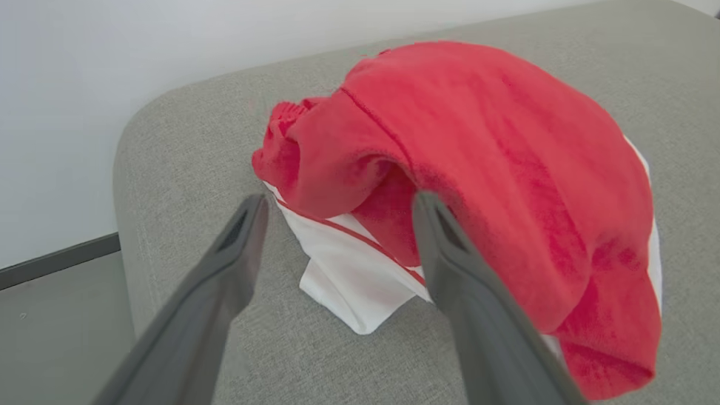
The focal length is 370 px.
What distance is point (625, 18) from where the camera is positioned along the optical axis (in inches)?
17.84

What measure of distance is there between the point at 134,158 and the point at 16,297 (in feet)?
1.513

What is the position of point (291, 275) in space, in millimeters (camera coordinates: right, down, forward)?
(-37, 39, 195)

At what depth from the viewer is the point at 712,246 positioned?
0.850ft

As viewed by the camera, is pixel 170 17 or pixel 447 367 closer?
pixel 447 367

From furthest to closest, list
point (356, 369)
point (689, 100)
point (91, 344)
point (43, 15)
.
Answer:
point (91, 344), point (689, 100), point (43, 15), point (356, 369)

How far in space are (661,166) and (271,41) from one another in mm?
389

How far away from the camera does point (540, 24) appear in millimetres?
410

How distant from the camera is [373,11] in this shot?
0.437 meters

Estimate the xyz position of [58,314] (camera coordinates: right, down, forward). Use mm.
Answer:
(-439, 165, 484)

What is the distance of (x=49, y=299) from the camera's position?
0.491m

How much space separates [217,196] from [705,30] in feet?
2.007

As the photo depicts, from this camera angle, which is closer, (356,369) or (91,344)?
(356,369)

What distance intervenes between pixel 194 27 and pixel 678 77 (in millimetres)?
496

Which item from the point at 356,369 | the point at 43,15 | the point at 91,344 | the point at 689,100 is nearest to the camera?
the point at 356,369

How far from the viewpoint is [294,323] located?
0.602 feet

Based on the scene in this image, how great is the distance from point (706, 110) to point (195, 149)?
448 millimetres

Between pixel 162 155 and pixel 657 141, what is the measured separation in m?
0.384

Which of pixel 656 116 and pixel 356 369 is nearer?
pixel 356 369

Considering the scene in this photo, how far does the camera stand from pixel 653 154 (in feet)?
0.991

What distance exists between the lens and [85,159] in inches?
16.71

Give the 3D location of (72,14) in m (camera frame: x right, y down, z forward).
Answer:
(-0.264, -0.174, 0.298)

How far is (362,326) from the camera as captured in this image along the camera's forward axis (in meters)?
0.180
